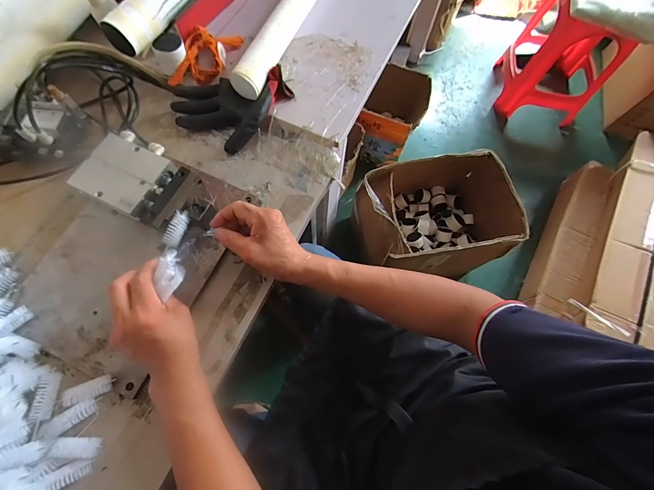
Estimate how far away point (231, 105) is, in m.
0.487
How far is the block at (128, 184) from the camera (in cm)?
45.5
